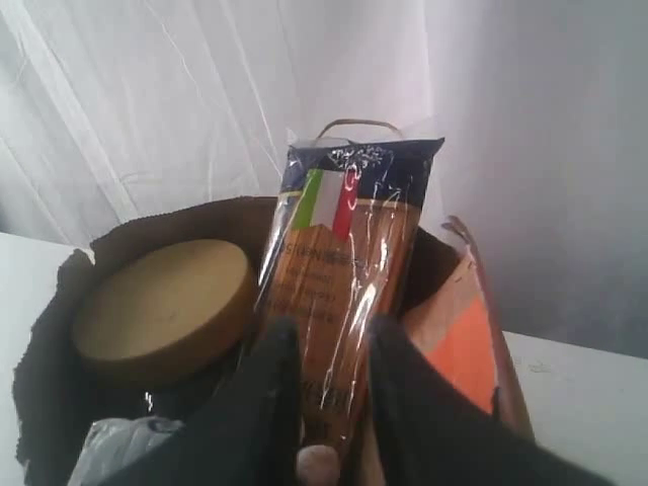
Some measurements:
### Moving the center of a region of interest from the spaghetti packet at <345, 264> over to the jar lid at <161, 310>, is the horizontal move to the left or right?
left

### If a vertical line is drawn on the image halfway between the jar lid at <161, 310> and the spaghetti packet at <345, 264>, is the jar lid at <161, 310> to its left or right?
left

